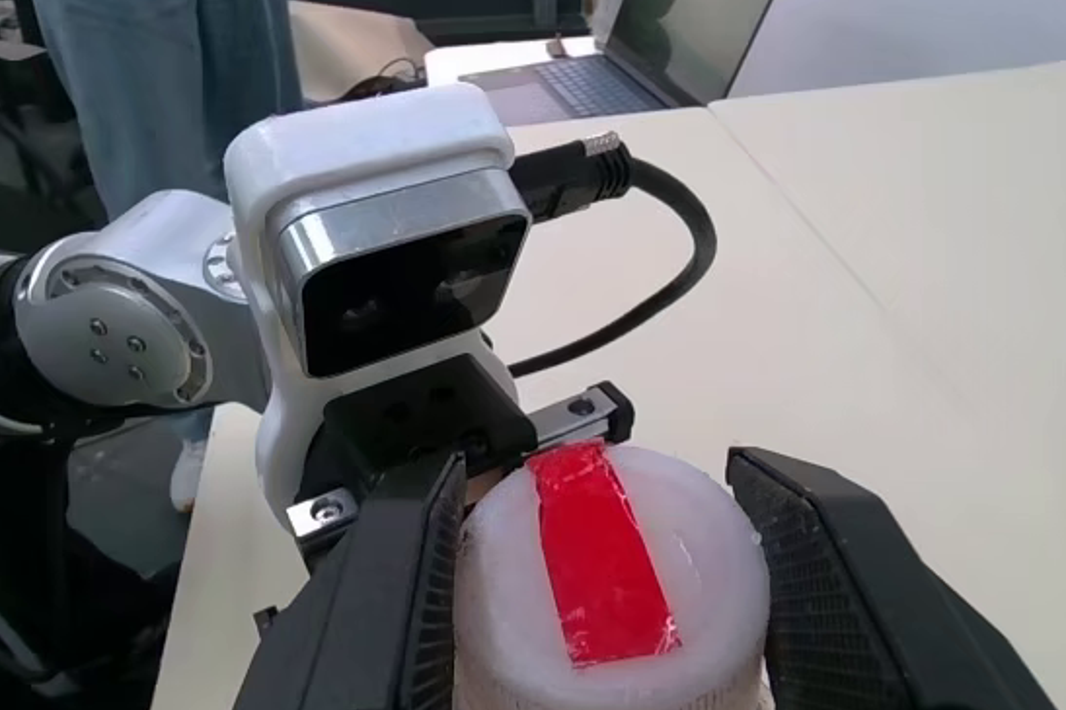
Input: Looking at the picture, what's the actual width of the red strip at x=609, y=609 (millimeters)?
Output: About 12 millimeters
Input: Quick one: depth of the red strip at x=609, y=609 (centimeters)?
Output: About 8.2 centimeters
